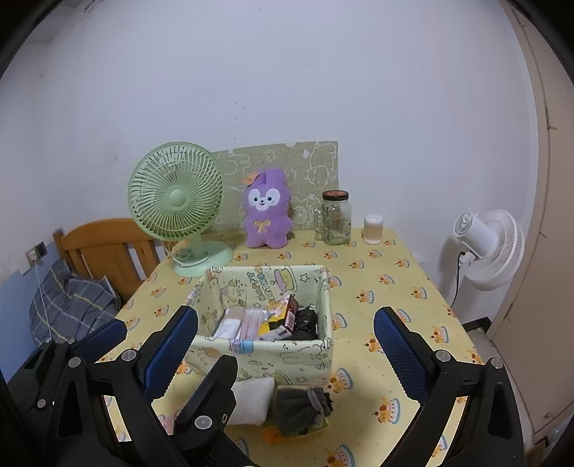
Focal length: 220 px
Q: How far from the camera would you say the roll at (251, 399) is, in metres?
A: 0.192 metres.
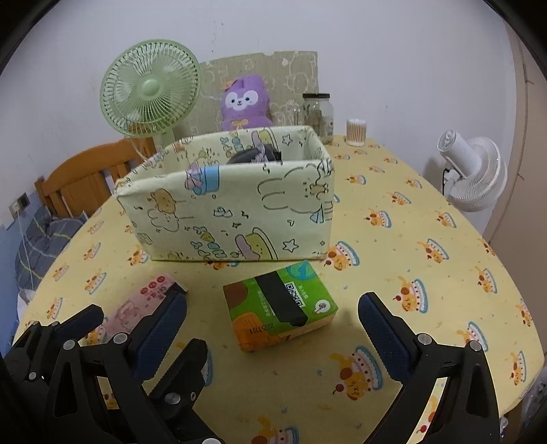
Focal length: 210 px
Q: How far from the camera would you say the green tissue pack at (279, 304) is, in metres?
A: 0.139 metres.
